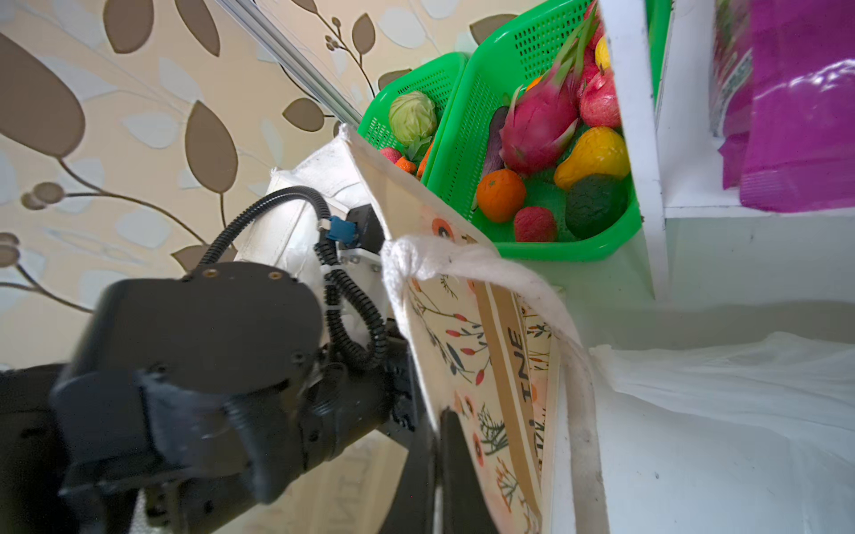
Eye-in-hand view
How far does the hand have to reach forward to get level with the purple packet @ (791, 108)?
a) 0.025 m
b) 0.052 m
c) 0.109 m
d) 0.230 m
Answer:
b
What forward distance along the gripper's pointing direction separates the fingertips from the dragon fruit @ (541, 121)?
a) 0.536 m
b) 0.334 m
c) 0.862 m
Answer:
b
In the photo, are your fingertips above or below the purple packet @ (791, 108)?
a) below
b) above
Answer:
a
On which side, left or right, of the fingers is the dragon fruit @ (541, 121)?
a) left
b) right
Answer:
b
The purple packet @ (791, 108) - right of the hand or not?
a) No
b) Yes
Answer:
b
